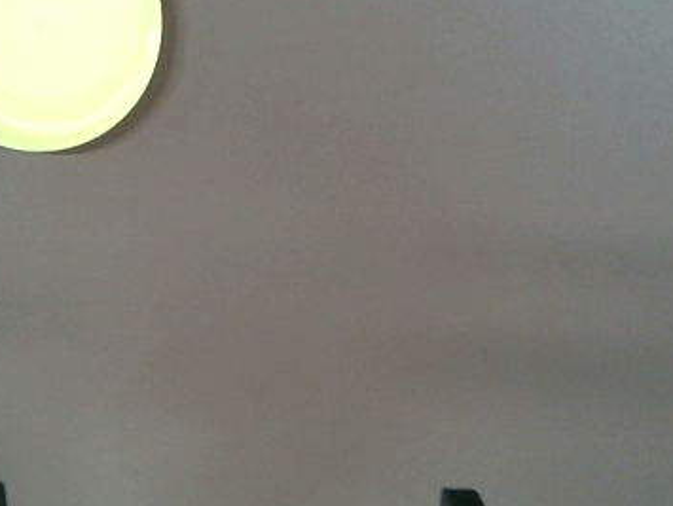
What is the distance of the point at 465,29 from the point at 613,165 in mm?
151

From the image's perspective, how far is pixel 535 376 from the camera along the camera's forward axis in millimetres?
601

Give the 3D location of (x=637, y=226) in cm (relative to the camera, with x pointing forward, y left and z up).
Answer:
(57.0, -22.6, 2.0)

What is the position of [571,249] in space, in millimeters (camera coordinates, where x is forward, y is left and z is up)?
(572, -178, 3)

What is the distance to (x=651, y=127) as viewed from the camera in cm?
54.9

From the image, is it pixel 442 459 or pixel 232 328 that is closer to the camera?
pixel 232 328

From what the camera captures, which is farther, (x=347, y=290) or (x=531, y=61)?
(x=347, y=290)

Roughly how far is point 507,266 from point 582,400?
134 mm

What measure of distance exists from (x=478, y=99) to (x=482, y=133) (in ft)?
0.082

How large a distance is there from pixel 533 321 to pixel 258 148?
9.95 inches

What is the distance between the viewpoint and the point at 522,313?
1.919 feet

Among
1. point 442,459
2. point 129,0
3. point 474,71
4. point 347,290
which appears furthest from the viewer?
point 442,459

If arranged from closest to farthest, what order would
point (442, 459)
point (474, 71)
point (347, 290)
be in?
point (474, 71) < point (347, 290) < point (442, 459)

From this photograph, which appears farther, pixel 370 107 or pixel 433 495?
pixel 433 495

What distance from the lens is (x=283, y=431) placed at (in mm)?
602

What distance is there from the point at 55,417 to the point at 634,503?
1.605 feet

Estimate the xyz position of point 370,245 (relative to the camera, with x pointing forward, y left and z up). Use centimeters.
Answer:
(56.2, -2.5, 0.6)

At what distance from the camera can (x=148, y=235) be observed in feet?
1.802

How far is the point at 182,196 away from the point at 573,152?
0.290 m

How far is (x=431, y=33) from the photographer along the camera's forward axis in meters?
0.520

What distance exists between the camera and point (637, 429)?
24.41 inches

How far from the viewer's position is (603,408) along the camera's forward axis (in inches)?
24.11

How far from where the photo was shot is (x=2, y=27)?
497 mm
